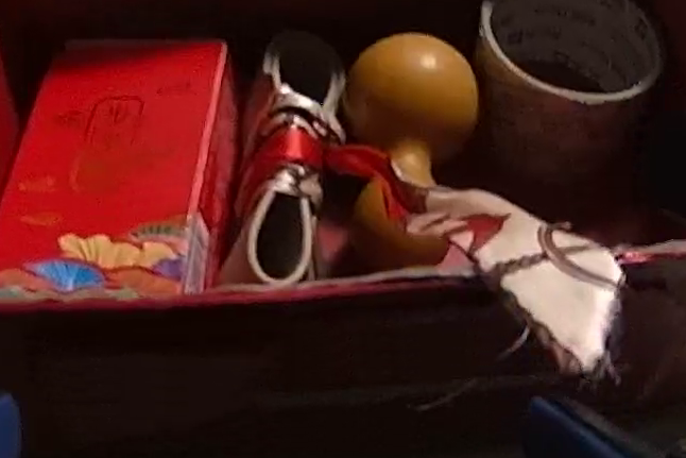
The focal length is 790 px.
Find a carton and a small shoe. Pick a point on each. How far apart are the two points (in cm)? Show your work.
Carton: pixel (107, 167), depth ≈ 29.4 cm
Small shoe: pixel (288, 158), depth ≈ 29.2 cm
Offset across the image ≈ 6.8 cm
Depth offset = 29.4 - 29.2 = 0.2 cm
Distance = sqrt(offset across the image^2 + depth offset^2) = sqrt(6.8^2 + 0.2^2) = 6.8 cm
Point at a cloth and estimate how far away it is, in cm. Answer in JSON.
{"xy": [532, 273], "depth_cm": 16.3}
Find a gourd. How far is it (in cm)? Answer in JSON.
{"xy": [406, 135], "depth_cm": 30.3}
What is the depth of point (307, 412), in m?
0.238
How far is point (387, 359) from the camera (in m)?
0.204
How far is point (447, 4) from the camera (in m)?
0.345
